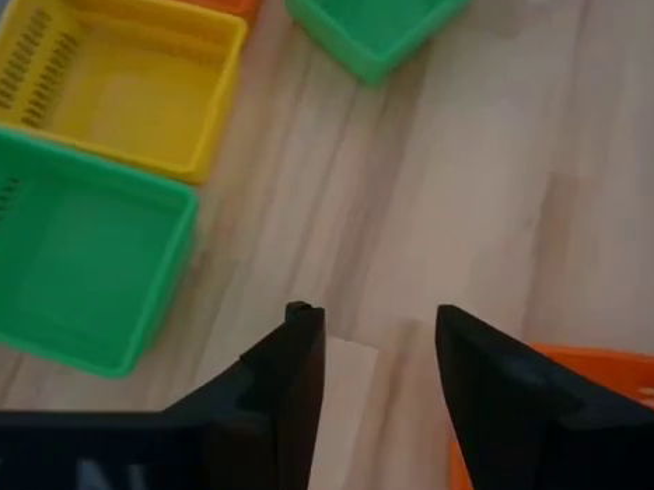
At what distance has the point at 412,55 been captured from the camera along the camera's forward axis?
35.9 cm

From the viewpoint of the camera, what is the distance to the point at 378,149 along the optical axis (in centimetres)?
34.1

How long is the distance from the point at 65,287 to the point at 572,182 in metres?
0.371

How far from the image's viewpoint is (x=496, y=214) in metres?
0.329

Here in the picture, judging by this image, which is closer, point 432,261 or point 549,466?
point 549,466

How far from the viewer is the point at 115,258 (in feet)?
1.038

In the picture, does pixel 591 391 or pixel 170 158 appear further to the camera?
pixel 170 158

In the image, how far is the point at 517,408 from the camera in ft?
0.221

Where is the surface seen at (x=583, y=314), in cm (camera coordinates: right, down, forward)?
(18.3, 4.9, 31.3)

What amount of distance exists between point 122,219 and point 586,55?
381 millimetres

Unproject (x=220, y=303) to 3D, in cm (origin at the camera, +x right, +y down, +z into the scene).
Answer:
(-7.3, 4.0, 31.4)

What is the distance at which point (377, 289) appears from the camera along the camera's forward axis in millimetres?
317

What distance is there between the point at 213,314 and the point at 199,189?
3.56 inches

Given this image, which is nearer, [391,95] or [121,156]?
[121,156]

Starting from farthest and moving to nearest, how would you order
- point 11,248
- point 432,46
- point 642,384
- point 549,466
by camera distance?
point 432,46 → point 11,248 → point 642,384 → point 549,466

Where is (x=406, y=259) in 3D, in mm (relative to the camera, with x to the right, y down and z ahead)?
(57, 11, 321)

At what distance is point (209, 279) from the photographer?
0.318 m

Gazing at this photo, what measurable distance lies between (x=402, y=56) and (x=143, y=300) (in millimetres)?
248

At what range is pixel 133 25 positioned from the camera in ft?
1.071

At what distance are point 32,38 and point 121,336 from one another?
21.4 centimetres

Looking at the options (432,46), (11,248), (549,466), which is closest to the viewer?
(549,466)

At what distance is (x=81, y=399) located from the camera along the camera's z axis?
0.983ft

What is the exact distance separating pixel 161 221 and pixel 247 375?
0.896 ft
